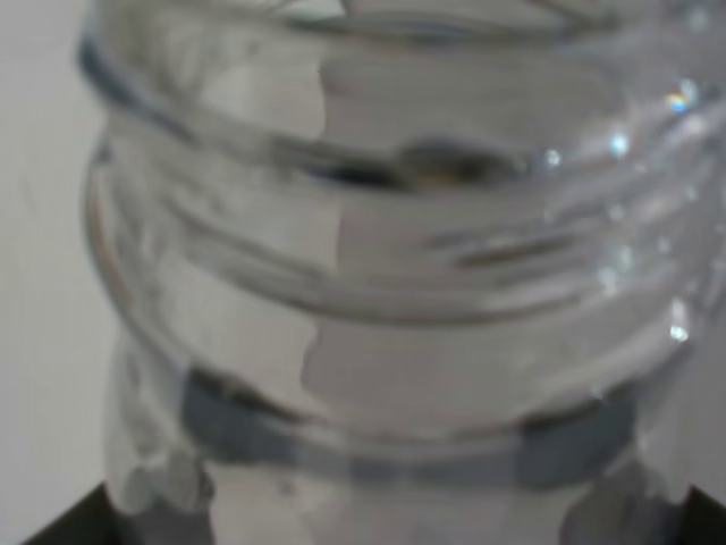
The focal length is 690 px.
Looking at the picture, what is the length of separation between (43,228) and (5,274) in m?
0.028

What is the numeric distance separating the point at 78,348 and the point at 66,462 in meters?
0.054

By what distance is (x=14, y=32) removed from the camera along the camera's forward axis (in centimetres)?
28.8

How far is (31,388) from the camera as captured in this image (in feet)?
1.027

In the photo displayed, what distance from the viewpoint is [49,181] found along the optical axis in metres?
0.314

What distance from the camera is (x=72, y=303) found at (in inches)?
13.14

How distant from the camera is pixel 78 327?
33.9cm

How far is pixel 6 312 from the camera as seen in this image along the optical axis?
299mm

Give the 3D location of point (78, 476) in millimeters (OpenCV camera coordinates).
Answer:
(-139, 98, 338)

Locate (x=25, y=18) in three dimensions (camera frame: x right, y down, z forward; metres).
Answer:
(-0.143, -0.107, 0.292)

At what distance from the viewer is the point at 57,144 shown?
12.40 inches

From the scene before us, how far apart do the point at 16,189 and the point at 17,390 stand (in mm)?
88

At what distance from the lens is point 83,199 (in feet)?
1.080

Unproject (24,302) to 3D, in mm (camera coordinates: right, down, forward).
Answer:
(-150, 13, 308)

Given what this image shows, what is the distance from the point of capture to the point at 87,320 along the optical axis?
1.128 feet

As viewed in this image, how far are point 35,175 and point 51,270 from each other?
0.044m
